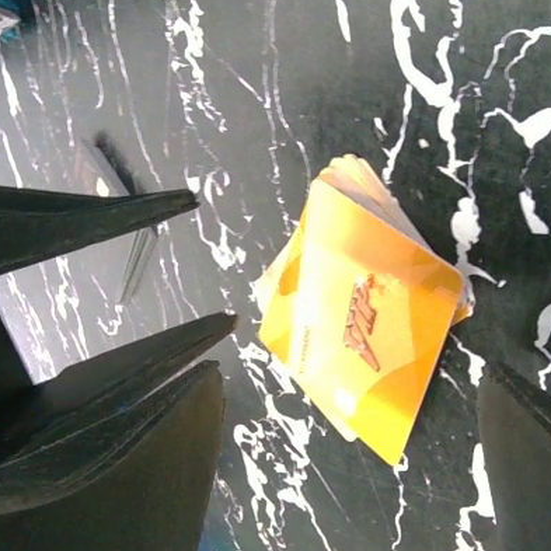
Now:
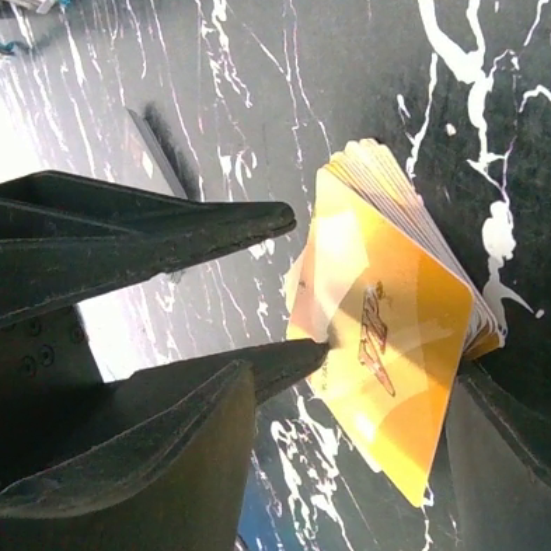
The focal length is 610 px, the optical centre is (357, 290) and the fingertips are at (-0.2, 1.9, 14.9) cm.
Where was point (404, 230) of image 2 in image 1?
[395, 228]
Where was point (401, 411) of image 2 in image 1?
[384, 382]
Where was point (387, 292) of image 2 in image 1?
[379, 281]
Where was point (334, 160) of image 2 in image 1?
[325, 173]
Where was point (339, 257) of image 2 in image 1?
[328, 258]
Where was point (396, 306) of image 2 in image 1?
[386, 292]
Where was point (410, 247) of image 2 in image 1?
[402, 242]
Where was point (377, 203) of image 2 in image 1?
[368, 208]
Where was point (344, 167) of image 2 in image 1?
[335, 179]
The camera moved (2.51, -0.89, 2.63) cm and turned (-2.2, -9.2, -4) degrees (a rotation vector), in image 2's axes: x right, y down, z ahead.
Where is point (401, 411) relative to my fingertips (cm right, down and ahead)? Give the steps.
In image 1: (384, 382)
Lens distortion: small
With the camera's turn undone = (384, 382) rotated by (2.2, 9.2, 4) degrees = (477, 365)
Parallax in x = 477 - 401 = 76 px
Pixels from centre = 477 - 357 = 120 px
Depth = (focal length · move right - pixels from centre · move ahead) / parallax = (610 · 2.51 - 120 · 2.63) / 76 = (1531.1 - 315.6) / 76 = 1215.5 / 76 = 16.0 cm
Right of the camera = (x - centre x) · depth / focal length = (401 - 357) · 16.0 / 610 = 1.2 cm
Down from the camera = (y - centre y) · depth / focal length = (411 - 290) · 16.0 / 610 = 3.2 cm
From the fingertips = (right, down, depth) - fingertips = (1.2, 3.2, 16.0) - (-0.2, 1.9, 14.9) = (1.4, 1.3, 1.1) cm
Between the fingers? maybe
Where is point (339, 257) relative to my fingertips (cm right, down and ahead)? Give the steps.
In image 1: (328, 258)
Lens distortion: small
With the camera's turn undone = (328, 258) rotated by (2.2, 9.2, 4) degrees = (429, 236)
Parallax in x = 429 - 339 = 90 px
Pixels from centre = 429 - 357 = 72 px
Depth = (focal length · move right - pixels from centre · move ahead) / parallax = (610 · 2.51 - 72 · 2.63) / 90 = (1531.1 - 189.36) / 90 = 1341.74 / 90 = 14.9 cm
Right of the camera = (x - centre x) · depth / focal length = (339 - 357) · 14.9 / 610 = -0.4 cm
Down from the camera = (y - centre y) · depth / focal length = (257 - 290) · 14.9 / 610 = -0.8 cm
From the fingertips = (right, down, depth) - fingertips = (-0.4, -0.8, 14.9) - (-0.2, 1.9, 14.9) = (-0.2, -2.7, 0.0) cm
Between the fingers? no
